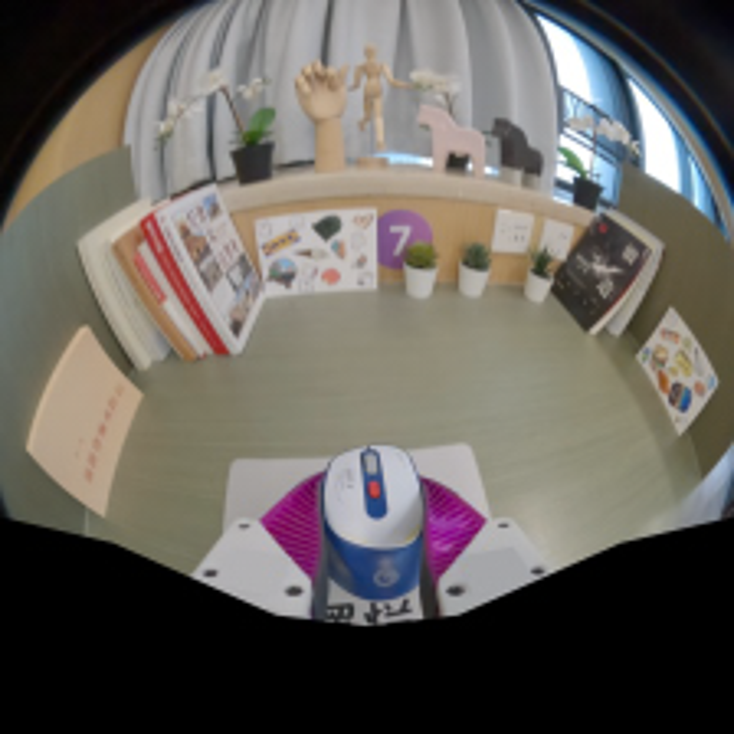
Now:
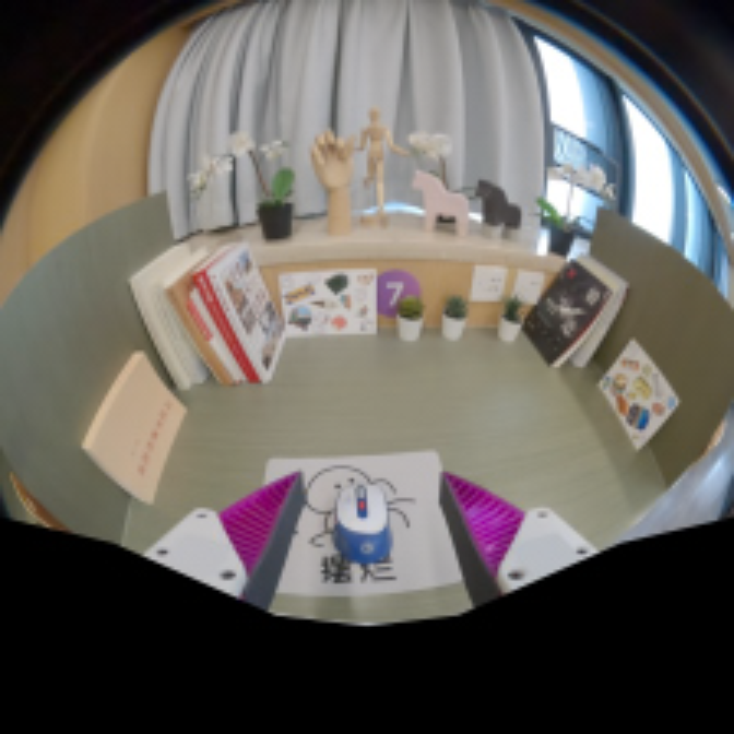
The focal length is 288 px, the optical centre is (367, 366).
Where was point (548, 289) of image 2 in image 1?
[578, 245]
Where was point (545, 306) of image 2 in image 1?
[575, 263]
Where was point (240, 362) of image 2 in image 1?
[202, 328]
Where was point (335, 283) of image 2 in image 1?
[325, 227]
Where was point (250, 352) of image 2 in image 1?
[213, 314]
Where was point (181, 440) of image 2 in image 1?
[135, 434]
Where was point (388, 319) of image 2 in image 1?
[392, 272]
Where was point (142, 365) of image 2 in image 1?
[87, 342]
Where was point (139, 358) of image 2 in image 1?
[83, 334]
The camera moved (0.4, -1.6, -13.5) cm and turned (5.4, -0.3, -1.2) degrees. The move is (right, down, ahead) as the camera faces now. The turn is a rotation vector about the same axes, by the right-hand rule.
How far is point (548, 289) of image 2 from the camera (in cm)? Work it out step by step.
In image 1: (578, 245)
Lens distortion: too large to triangulate
Depth ≈ 61.5 cm
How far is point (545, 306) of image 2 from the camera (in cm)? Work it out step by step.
In image 1: (575, 263)
Lens distortion: too large to triangulate
Depth ≈ 61.4 cm
